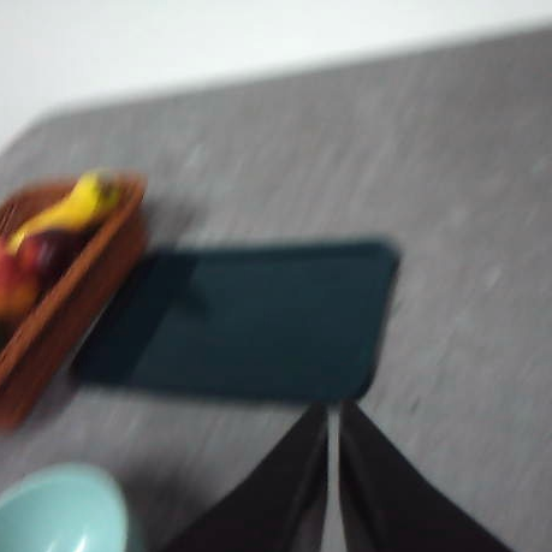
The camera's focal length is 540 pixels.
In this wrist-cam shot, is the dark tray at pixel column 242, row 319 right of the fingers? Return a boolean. False
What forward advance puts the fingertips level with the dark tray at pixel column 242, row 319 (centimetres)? 29.9
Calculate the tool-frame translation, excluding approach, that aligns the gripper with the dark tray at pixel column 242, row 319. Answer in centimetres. left 7.2; down 11.3
